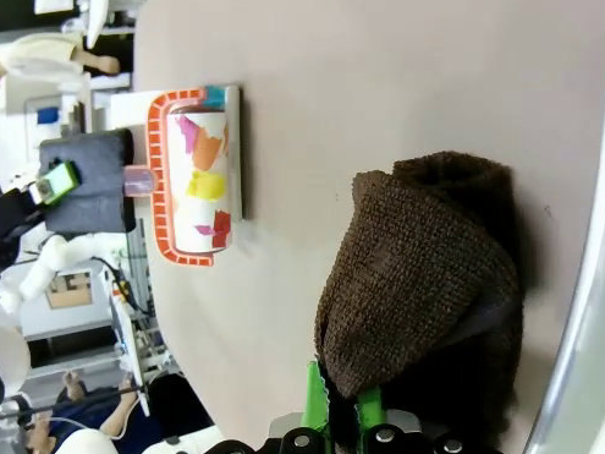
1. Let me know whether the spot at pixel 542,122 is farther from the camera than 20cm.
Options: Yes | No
No
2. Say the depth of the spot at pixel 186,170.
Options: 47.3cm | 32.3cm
32.3cm
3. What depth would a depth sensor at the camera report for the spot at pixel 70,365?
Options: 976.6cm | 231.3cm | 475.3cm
475.3cm
